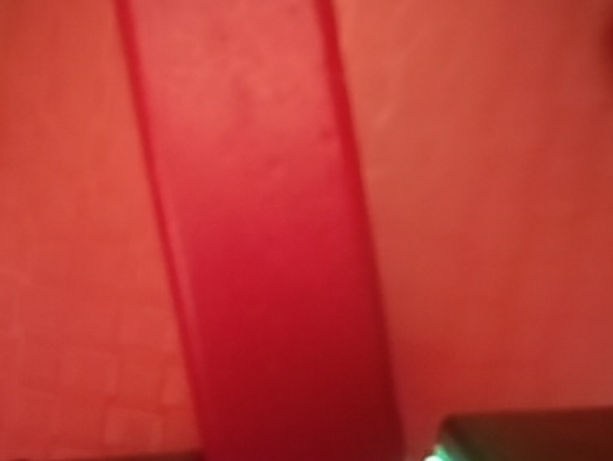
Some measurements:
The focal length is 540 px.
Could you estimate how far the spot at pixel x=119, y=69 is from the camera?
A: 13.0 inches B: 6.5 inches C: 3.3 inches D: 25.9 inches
C
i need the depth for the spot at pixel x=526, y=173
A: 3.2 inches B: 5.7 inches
A
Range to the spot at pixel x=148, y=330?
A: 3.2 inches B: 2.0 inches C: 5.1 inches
A
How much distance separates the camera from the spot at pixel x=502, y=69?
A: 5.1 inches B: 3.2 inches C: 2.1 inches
B
